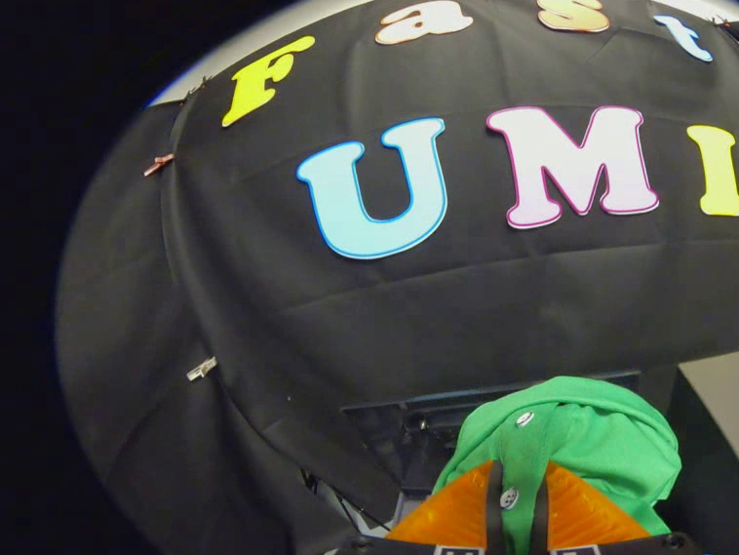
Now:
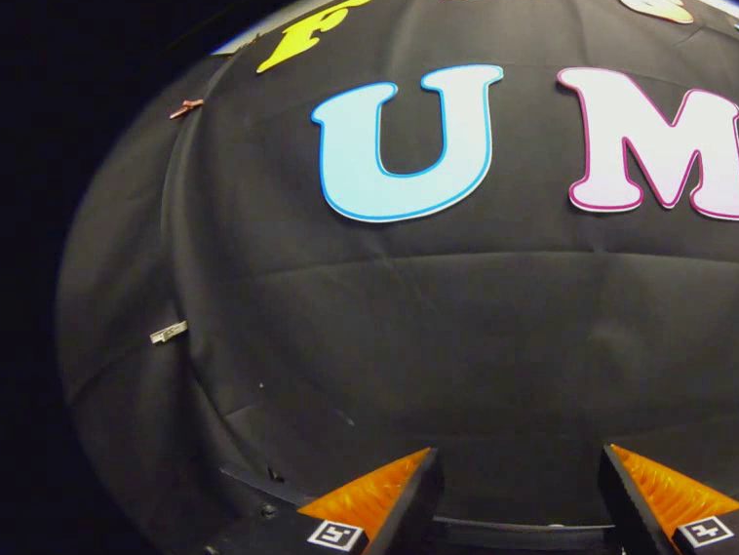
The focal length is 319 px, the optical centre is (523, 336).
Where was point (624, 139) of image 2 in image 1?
[542, 168]
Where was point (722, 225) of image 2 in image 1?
[631, 218]
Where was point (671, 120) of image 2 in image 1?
[579, 142]
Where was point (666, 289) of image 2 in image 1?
[592, 275]
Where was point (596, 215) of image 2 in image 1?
[528, 230]
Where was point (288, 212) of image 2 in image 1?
[296, 256]
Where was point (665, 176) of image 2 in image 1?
[577, 190]
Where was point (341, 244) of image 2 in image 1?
[346, 276]
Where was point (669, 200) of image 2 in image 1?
[583, 209]
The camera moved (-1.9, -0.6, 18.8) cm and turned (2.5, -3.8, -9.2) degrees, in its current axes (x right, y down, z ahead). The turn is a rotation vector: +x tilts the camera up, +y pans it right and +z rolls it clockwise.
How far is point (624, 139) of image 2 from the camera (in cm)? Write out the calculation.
In image 1: (542, 168)
Lens distortion: too large to triangulate
Depth by eye ≈ 37.7 cm
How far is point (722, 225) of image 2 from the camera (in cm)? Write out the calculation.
In image 1: (631, 218)
Lens distortion: too large to triangulate
Depth by eye ≈ 43.6 cm
